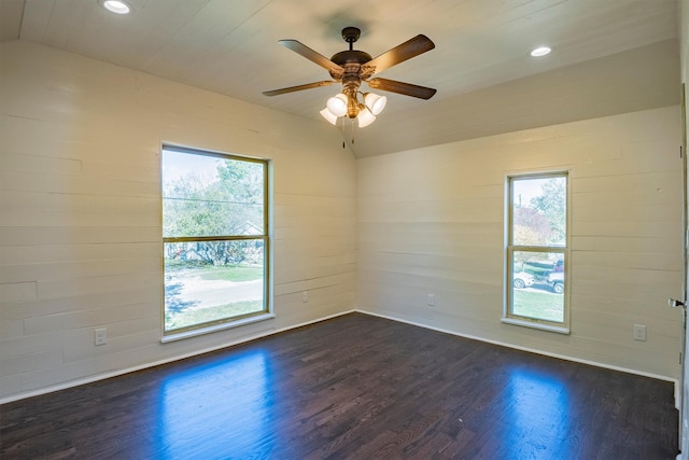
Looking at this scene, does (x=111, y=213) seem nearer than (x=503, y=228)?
Yes

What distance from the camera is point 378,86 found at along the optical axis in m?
2.39

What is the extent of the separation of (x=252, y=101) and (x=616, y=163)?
11.7 ft

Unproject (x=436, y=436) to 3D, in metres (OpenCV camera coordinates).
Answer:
(0.57, 1.28, 2.18)

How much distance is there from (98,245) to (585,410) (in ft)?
12.8

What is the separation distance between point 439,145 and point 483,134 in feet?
1.81

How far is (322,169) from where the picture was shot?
4.69 m

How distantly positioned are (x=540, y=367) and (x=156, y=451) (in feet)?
10.2

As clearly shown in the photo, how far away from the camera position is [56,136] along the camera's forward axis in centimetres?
269

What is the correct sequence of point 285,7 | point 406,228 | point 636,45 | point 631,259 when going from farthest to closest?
point 406,228, point 631,259, point 636,45, point 285,7

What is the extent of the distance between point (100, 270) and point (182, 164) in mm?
1194

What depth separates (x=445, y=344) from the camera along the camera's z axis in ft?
12.5

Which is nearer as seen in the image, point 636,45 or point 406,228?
point 636,45

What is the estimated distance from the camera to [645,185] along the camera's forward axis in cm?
300

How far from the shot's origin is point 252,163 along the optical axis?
13.1 feet

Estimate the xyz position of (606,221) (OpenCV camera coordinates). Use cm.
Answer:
(237, -8, 318)

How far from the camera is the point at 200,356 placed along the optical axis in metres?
3.45

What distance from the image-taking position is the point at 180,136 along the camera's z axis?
333cm

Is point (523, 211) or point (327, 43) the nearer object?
point (327, 43)

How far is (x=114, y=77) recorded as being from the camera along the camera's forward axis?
9.65 feet

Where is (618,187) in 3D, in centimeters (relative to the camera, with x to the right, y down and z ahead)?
(243, -37, 312)

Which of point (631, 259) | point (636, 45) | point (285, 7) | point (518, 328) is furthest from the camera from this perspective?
point (518, 328)

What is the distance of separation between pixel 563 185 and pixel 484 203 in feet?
2.50
